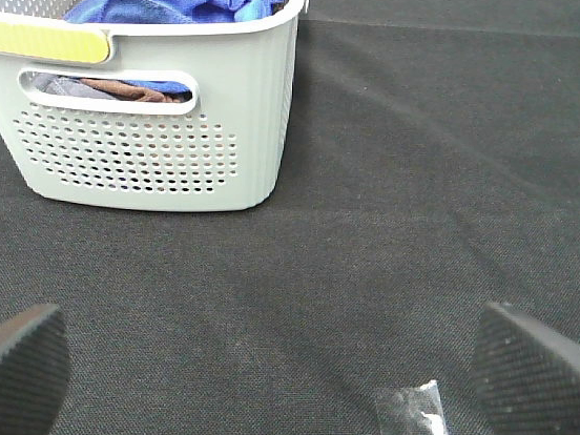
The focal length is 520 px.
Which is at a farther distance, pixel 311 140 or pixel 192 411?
pixel 311 140

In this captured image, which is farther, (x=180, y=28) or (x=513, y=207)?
(x=513, y=207)

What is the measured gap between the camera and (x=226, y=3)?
547 mm

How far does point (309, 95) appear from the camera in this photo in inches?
22.88

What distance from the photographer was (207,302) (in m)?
0.407

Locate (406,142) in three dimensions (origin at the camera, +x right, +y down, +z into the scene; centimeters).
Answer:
(11.9, -7.8, 53.7)

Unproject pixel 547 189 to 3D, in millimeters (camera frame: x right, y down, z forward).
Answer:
(243, -27, 502)

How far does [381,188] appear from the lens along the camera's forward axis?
0.494 m

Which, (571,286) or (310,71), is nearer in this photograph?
(571,286)

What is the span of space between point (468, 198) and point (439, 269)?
0.091 metres

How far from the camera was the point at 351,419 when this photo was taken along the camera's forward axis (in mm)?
356

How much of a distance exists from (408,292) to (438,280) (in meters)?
0.030

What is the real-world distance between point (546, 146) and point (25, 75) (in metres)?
0.483

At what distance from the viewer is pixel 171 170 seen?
0.412 meters

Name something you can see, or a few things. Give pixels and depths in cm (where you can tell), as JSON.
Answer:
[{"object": "brown cloth", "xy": [133, 90]}, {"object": "basket", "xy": [149, 154], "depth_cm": 39.7}]

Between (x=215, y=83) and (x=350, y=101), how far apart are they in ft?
0.862

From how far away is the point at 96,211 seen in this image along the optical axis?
1.506 ft

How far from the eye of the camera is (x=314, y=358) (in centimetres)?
38.2
